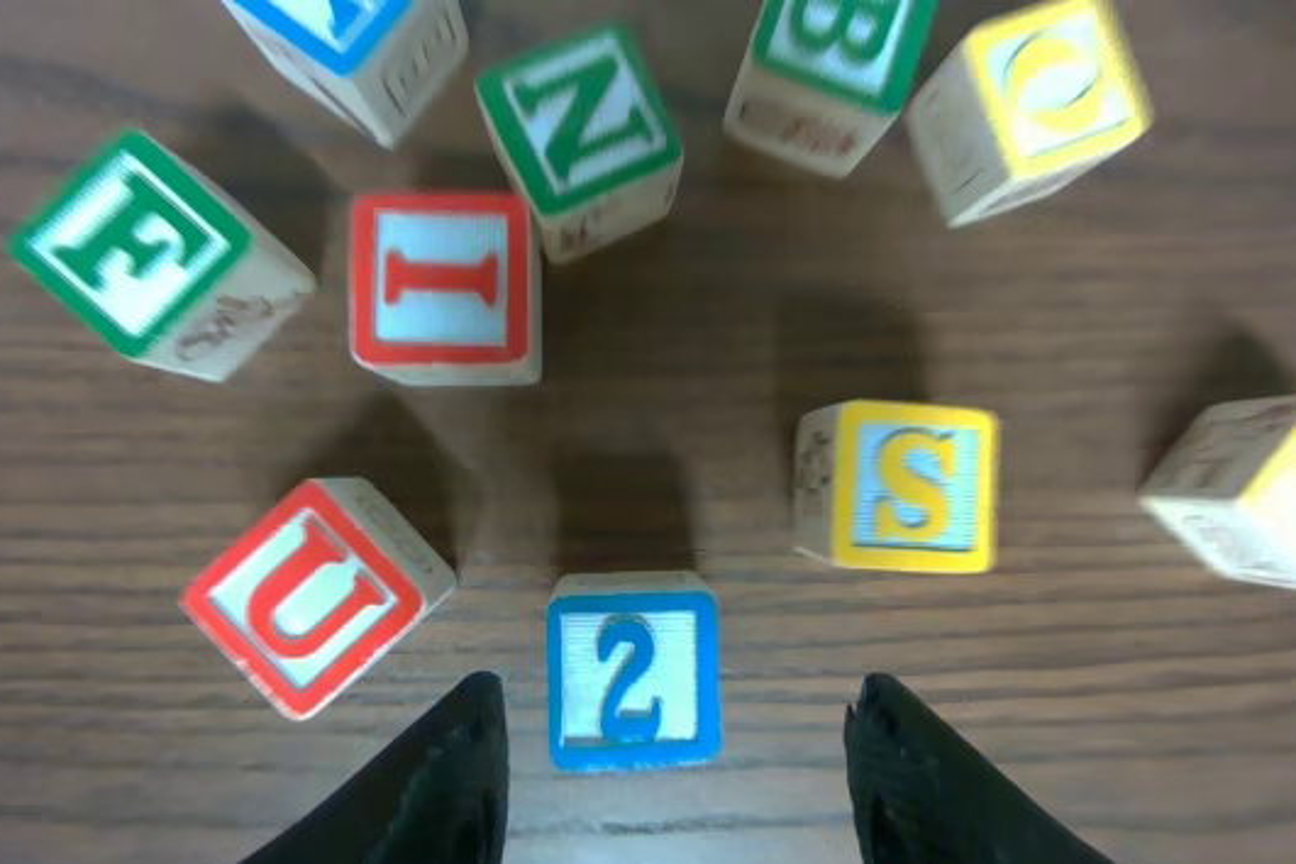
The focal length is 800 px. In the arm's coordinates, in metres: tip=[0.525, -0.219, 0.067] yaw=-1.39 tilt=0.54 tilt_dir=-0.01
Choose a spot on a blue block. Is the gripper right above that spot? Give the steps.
Blue block: at (630, 638)
Where the gripper would land: (638, 653)
Error right in the image ≈ -0.002 m
Error up in the image ≈ 0.002 m
Image right, in the arm's axes = (cos(yaw), sin(yaw)) = (cos(-1.39), sin(-1.39)) = (0.180, -0.984)
Image up, in the arm's axes = (-sin(yaw), cos(yaw)) = (0.984, 0.180)
Move = error right * image right + error up * image up = -0.002 * (0.180, -0.984) + 0.002 * (0.984, 0.180) = (0.002, 0.002) m
New position = tip + move = (0.525, -0.219) + (0.002, 0.002) = (0.527, -0.217) m
Distance to move = sqrt(0.002^2 + 0.002^2) = 0.003 m
Lined up (within 0.02 m)? 0.003 < 0.02, so yes
